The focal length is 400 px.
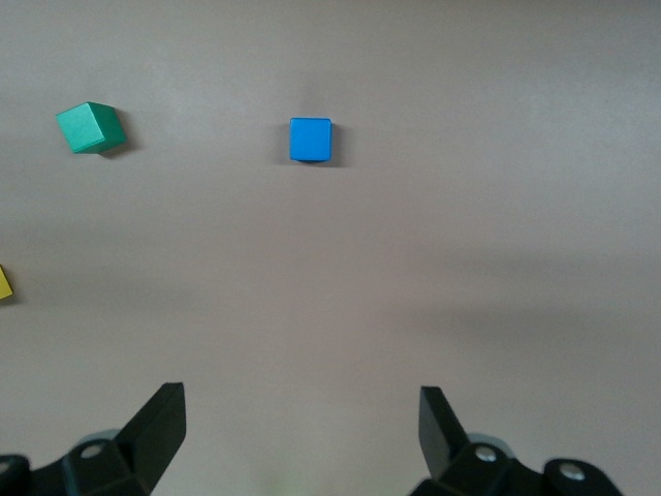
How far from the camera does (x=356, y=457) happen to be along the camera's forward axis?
634mm

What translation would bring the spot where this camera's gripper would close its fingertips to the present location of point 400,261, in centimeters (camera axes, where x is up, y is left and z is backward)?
(4.3, -10.5, -39.8)

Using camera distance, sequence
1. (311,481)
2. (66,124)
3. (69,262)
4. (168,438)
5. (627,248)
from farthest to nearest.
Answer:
(311,481)
(69,262)
(627,248)
(66,124)
(168,438)

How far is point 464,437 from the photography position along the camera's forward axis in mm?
115

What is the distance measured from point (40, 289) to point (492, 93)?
0.70 m

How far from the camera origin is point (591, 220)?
536 mm

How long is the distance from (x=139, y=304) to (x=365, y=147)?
40.2 cm

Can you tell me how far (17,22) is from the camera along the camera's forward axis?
518mm

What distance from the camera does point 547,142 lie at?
1.697 feet

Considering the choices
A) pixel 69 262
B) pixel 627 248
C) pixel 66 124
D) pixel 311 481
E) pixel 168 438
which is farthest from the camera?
pixel 311 481

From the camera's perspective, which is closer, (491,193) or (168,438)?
(168,438)

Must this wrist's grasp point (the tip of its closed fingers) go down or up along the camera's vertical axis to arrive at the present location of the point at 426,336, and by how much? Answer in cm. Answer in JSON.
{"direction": "down", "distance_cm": 6.7}

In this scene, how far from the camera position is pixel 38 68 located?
52.9 centimetres

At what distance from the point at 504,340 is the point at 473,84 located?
35.7 cm

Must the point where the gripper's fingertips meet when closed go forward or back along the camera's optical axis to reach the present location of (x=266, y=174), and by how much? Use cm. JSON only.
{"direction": "forward", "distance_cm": 38.1}

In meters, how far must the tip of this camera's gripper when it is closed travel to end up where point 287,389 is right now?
0.48

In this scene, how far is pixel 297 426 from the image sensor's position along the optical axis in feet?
2.06

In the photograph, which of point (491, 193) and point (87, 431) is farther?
point (87, 431)

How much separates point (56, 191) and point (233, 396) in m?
0.40

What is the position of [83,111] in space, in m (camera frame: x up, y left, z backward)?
(0.171, 0.309, -0.489)

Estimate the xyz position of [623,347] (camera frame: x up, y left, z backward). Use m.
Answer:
(-0.141, -0.419, -0.572)

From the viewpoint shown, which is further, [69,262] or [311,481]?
[311,481]

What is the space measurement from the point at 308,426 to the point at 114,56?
59.7 cm

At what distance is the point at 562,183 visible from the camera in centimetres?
52.7

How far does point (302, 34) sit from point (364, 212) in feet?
0.79

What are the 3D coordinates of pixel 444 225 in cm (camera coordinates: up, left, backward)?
(3.3, -15.2, -54.7)

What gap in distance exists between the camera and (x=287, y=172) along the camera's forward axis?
543mm
